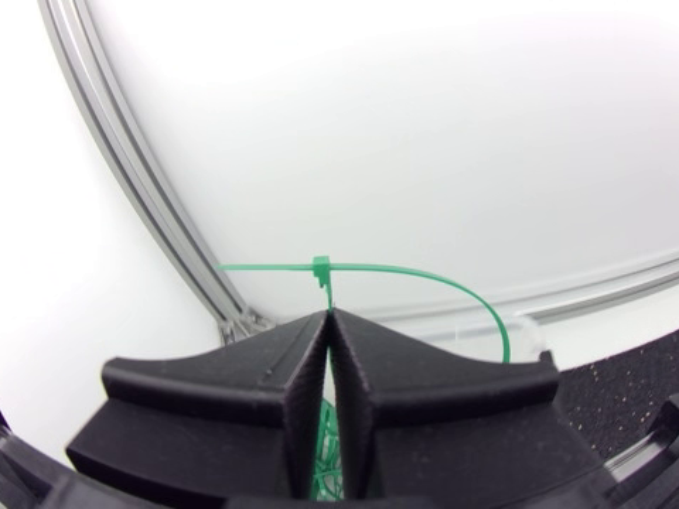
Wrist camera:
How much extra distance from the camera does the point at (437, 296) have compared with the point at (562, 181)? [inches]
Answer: 5.6 in
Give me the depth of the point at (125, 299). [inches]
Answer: 12.2 in
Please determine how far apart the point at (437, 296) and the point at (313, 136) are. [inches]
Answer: 10.7 in
